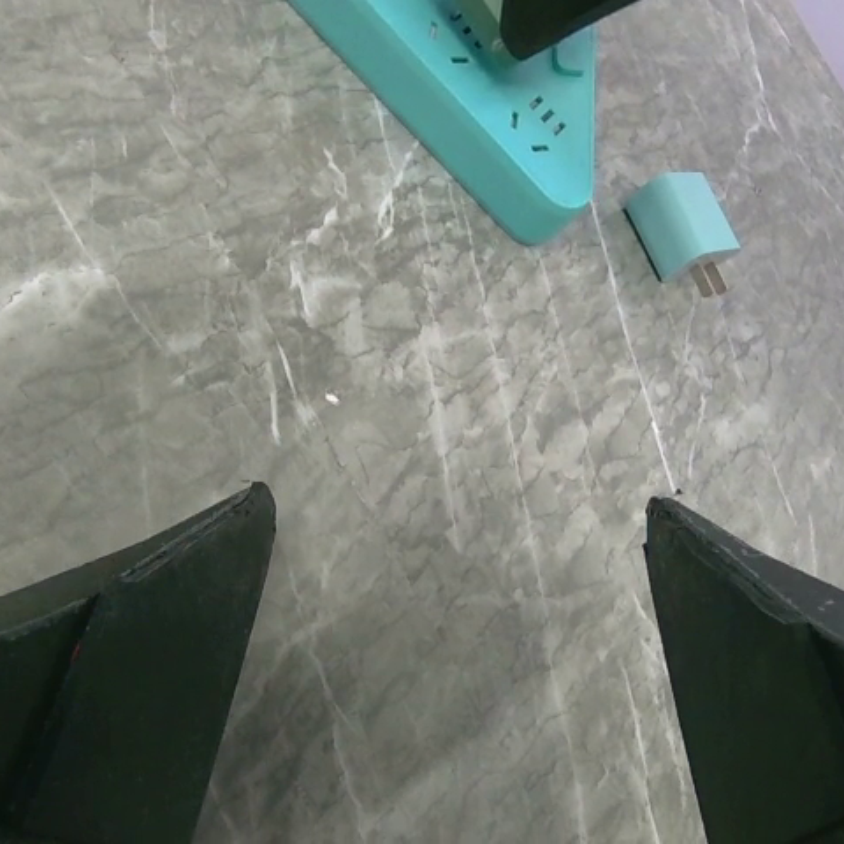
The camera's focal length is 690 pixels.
How far do the arm's fingertips sit from the teal power strip near 512,132?
16.1 centimeters.
